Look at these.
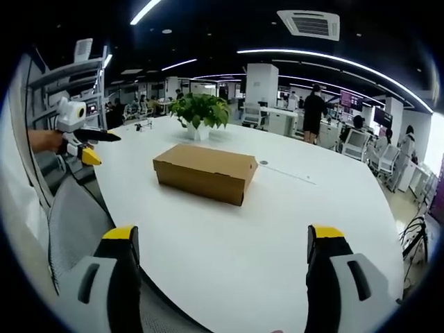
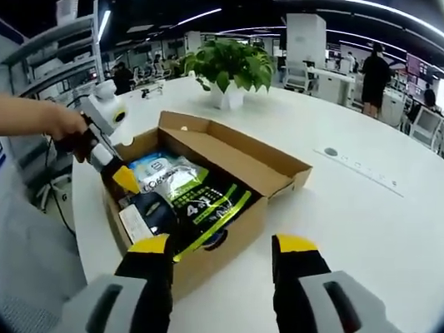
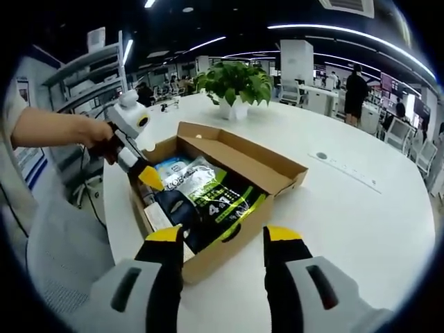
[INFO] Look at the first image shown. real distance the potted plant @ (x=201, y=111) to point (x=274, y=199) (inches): 24
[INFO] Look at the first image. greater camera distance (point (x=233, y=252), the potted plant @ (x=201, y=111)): potted plant @ (x=201, y=111)
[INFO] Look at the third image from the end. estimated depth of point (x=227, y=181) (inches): 15
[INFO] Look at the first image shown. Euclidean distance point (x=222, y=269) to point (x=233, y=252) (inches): 2
